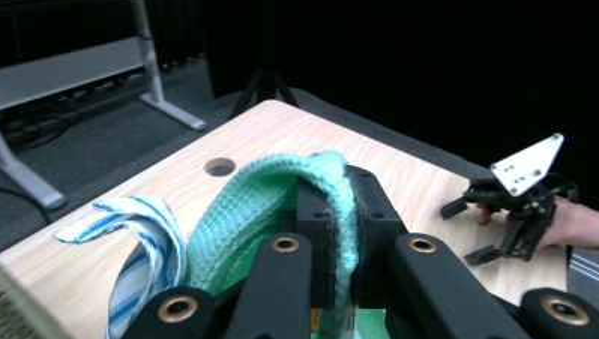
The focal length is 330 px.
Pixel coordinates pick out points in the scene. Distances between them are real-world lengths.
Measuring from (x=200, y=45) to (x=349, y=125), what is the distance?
1365mm

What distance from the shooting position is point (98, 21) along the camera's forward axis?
170.1 cm

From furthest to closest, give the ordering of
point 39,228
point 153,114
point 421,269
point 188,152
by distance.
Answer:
1. point 153,114
2. point 39,228
3. point 188,152
4. point 421,269

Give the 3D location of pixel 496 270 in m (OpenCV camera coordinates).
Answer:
(0.265, 0.137, 0.430)

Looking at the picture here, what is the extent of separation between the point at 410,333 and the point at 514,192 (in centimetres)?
39.1

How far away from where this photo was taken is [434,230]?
47.7cm

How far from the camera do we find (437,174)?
22.72 inches

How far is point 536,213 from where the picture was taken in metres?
0.391

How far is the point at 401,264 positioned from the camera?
0.222 feet

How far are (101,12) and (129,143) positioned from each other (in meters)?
0.703

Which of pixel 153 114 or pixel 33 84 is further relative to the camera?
pixel 153 114

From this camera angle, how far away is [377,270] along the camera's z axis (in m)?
0.081

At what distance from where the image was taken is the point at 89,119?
177.1cm

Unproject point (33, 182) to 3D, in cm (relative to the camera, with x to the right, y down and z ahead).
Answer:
(-107.7, 5.2, 132.9)

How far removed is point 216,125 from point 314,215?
1.820 metres

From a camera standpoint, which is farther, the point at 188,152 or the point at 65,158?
the point at 65,158

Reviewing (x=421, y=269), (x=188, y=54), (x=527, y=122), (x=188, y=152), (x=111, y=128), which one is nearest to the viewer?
(x=421, y=269)

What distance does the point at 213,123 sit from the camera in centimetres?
183.2

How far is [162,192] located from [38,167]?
4.506 feet

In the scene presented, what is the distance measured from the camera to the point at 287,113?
0.692 m

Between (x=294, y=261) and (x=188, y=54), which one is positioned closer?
(x=294, y=261)

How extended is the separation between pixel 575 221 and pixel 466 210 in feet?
0.458

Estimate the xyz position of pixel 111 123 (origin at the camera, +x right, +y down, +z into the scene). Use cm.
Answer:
(-100.5, -24.5, 175.7)
